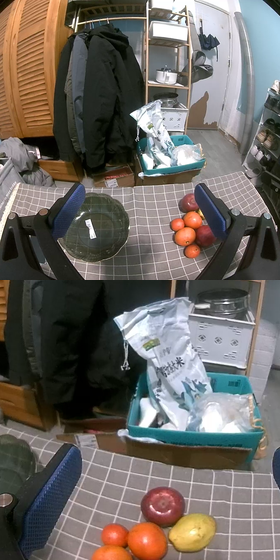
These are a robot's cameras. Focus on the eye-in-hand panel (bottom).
### What's the depth of the spot at <155, 397> in this frame? Use cm. Digits only.
69.6

### Tell me how far into the scene the spot at <89, 289> sits, measured from the camera. Use cm. Digits only.
59.6

### In this picture, how far from the camera is the table near <230, 484>? Use cm. Digits only.
45.7

